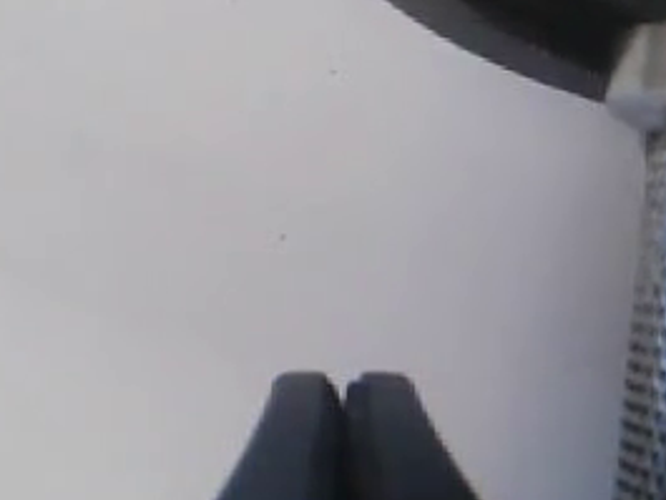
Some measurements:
Tell me the distance from the camera to point (x=109, y=282). Measure in meters. Reply in plain English. -> The z-distance from the camera to point (x=109, y=282) is 0.179m.
How far from point (x=109, y=282) is point (x=46, y=146) (meters)? Reply in plain English. -> distance from point (x=46, y=146) to point (x=109, y=282) is roughly 0.025m
Of point (x=531, y=330) and point (x=46, y=146), which lies nearer to the camera? Reply in plain English. -> The nearer to the camera, of point (x=531, y=330) and point (x=46, y=146), is point (x=531, y=330).
In the actual world, point (x=21, y=36) is how far from point (x=343, y=199) (meters)? Reply in plain English. -> The segment joining point (x=21, y=36) and point (x=343, y=199) has a length of 0.063m.
From the camera's point of view, which is nearer: point (x=343, y=199) or point (x=21, y=36)? Reply in plain English. -> Between point (x=343, y=199) and point (x=21, y=36), the lens is nearest to point (x=343, y=199).
How far from the camera would you say point (x=292, y=106) is (meters)? Reply in plain English. -> In camera coordinates, point (x=292, y=106) has a depth of 0.170m.
Quick one: depth of point (x=541, y=184) (meters)? Reply in plain English. -> The depth of point (x=541, y=184) is 0.154m.
I need the actual distance from point (x=292, y=106) to point (x=531, y=330), not the on-screen one. Measure in meters. Reply in plain English. -> From point (x=292, y=106) to point (x=531, y=330) it is 0.045m.
